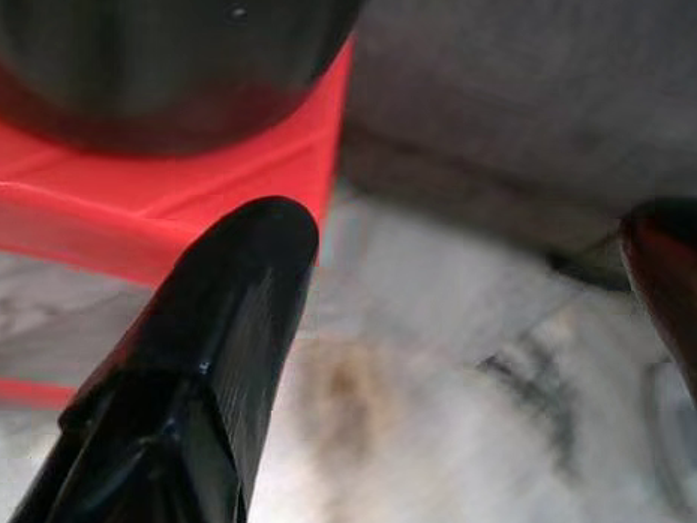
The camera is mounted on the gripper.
Prompt: Please compare the surface at column 414, row 210 and the surface at column 320, row 505 and say which is nearer to the camera. Tell me briefly.
Response: It looks like the surface at column 320, row 505 is nearer.

Prompt: Camera distance of the surface at column 72, row 430? Answer in m. Tell me briefly.
Response: Approximately 0.061m.

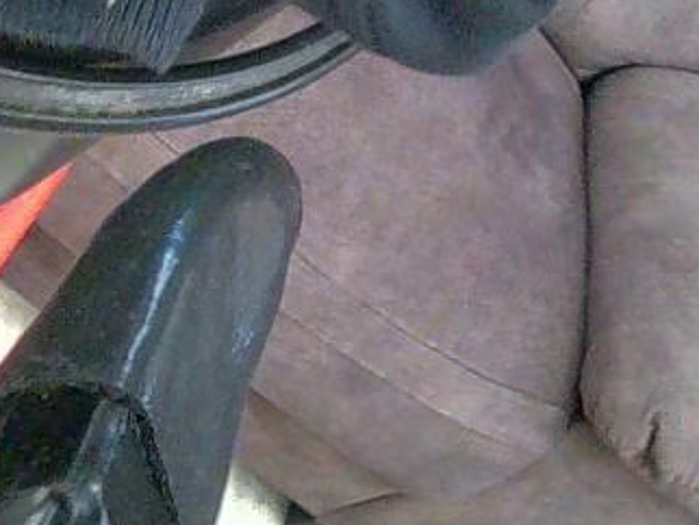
Prompt: Please compare the surface at column 113, row 289 and the surface at column 211, row 178 and say which is nearer to the camera. Tell me briefly.
Response: It looks like the surface at column 113, row 289 is nearer.

Prompt: Camera distance of the surface at column 242, row 333? Answer in m. Tell me briefly.
Response: Approximately 0.085m.

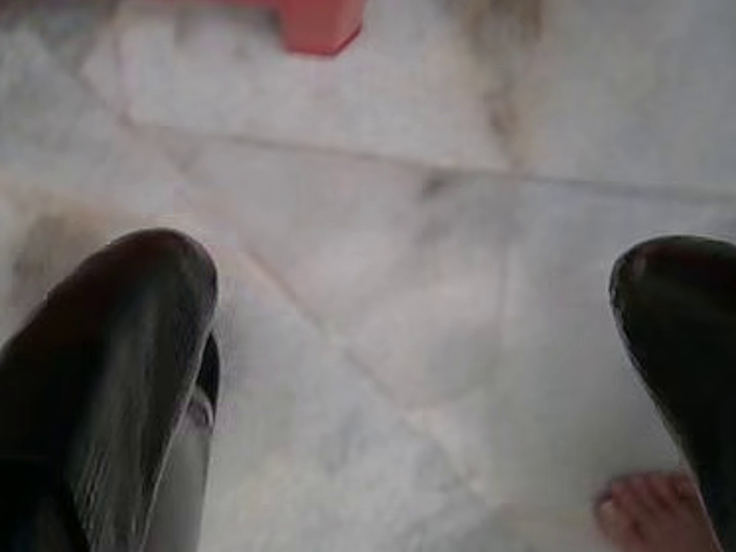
Prompt: Camera distance of the surface at column 294, row 547? Answer in m. Tell me briefly.
Response: Approximately 0.660m.

